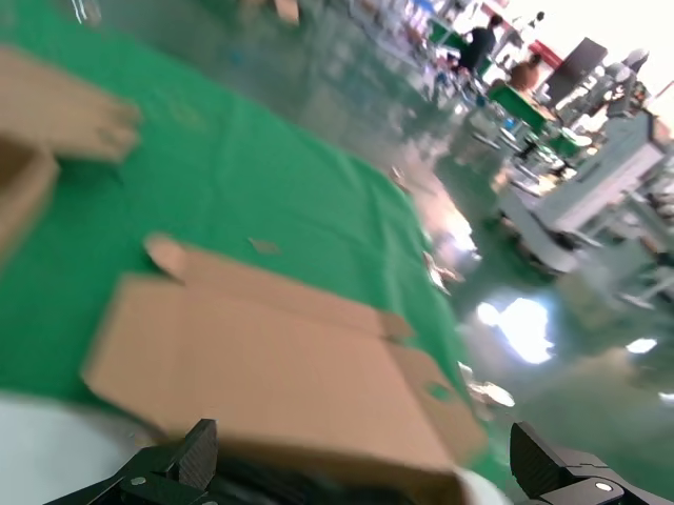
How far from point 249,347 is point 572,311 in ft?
12.146

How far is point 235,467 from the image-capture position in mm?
264

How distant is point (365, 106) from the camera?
3.974 meters

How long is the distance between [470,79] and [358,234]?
20.285ft

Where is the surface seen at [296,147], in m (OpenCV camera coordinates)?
(-0.073, -0.183, 0.704)

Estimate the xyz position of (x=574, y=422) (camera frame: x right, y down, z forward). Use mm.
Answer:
(1328, 946, 2305)

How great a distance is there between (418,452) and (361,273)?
0.272 metres

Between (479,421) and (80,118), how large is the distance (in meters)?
0.520

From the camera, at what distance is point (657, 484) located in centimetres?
232.7

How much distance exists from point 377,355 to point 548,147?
4402 mm

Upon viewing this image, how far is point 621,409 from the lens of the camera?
2703 mm

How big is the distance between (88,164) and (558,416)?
8.363ft

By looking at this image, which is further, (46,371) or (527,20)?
(527,20)

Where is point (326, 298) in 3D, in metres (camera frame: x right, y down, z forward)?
(-0.014, 0.050, 0.478)

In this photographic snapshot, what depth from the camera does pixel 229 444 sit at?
0.259 m

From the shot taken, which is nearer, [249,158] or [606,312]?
[249,158]

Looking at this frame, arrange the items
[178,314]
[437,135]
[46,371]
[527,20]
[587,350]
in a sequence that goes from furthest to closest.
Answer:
[527,20]
[437,135]
[587,350]
[178,314]
[46,371]

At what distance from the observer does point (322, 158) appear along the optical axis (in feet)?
2.394

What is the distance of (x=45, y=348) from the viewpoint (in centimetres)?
28.5

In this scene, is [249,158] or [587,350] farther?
[587,350]

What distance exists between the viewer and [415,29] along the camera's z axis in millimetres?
5974

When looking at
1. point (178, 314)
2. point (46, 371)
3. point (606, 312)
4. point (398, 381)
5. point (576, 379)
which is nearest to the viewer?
point (46, 371)

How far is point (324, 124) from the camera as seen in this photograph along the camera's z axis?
3181mm
